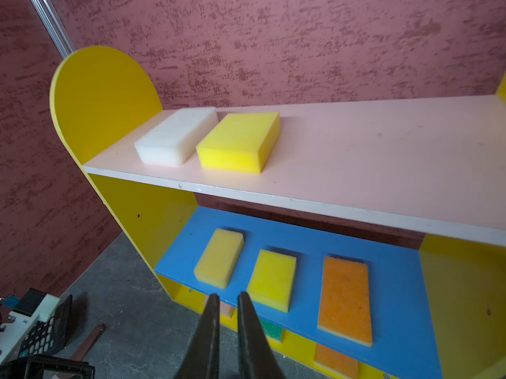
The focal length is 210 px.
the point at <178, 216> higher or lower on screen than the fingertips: higher
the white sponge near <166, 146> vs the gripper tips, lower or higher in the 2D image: higher
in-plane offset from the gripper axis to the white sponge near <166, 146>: 65 mm left, 12 mm up
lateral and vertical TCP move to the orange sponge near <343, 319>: 179 mm right, 222 mm down
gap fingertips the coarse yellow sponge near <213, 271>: 337 mm
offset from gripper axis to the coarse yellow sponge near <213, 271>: 19 mm left, 240 mm down
